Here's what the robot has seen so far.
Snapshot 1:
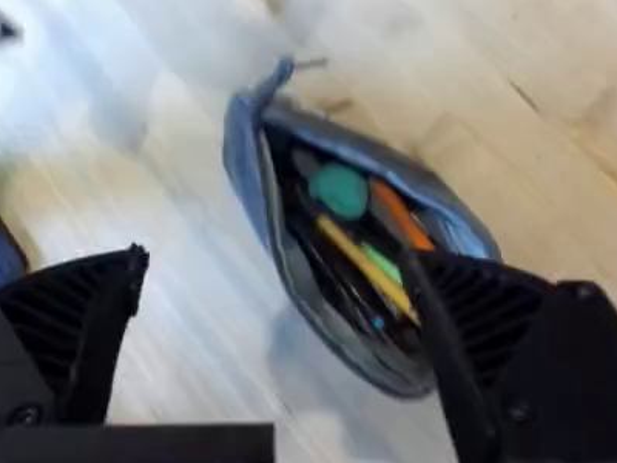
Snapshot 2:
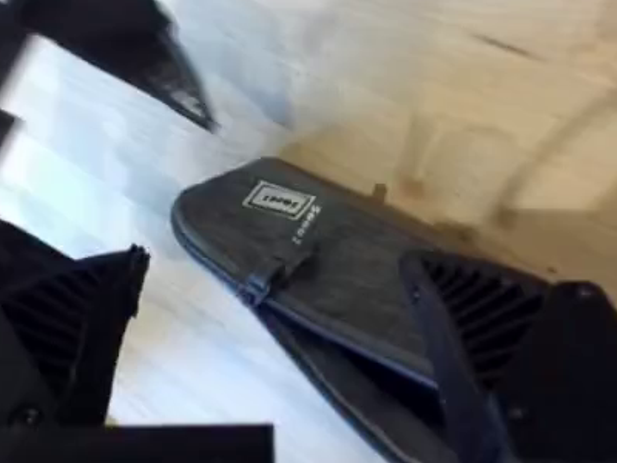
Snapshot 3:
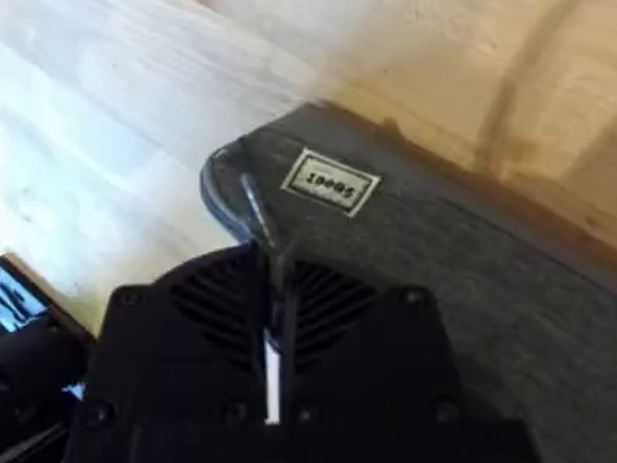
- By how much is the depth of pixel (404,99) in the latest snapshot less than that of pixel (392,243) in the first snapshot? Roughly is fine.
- 0.14 m
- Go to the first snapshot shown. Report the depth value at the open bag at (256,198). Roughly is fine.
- 0.36 m
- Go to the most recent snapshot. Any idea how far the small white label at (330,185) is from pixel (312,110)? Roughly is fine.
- 0.04 m
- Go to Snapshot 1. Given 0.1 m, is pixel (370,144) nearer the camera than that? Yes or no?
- no
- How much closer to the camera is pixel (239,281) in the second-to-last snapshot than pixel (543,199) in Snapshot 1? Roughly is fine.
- 0.14 m
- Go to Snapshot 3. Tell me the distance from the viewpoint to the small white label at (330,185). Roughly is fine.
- 0.23 m
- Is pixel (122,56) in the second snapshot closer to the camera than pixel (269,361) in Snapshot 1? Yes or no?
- yes
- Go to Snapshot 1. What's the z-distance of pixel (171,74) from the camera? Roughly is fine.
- 0.46 m
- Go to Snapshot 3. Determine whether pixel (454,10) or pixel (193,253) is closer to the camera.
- pixel (454,10)
